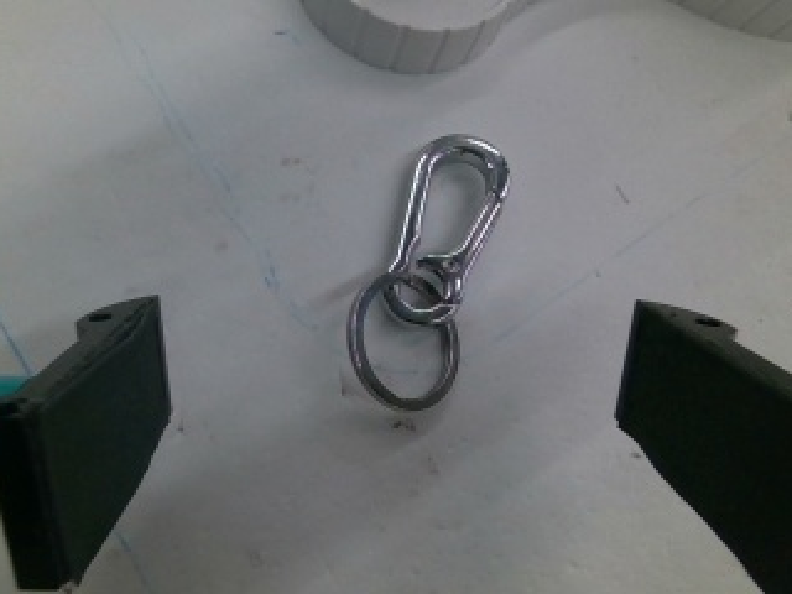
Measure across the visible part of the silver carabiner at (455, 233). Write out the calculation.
True size ≈ 2.0 cm
Edge pixels: (405, 219), (484, 241)
Size in the image = √((484 − 405)² + (241 − 219)²) = 82 px
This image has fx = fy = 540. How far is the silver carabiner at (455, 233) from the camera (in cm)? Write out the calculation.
Depth = focal length × true size ÷ size in the image = 540 × 2.0 ÷ 82 = 13.2 cm
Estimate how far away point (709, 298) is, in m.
0.139
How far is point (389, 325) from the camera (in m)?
0.124
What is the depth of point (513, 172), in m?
0.138
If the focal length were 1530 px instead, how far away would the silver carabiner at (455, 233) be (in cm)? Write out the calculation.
Depth = focal length × true size ÷ size in the image = 1530 × 2.0 ÷ 82 = 37.3 cm
